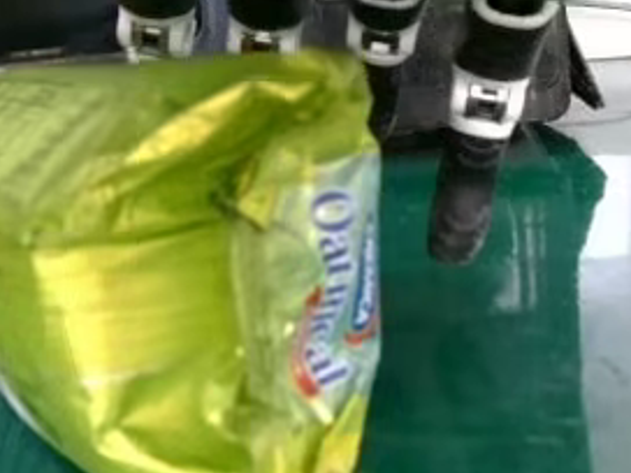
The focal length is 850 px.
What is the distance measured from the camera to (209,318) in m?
0.088

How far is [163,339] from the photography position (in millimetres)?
87

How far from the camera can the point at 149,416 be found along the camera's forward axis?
0.087 m

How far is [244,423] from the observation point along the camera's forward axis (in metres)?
0.089

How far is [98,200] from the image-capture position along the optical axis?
3.22 inches

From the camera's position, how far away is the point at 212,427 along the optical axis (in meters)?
0.088
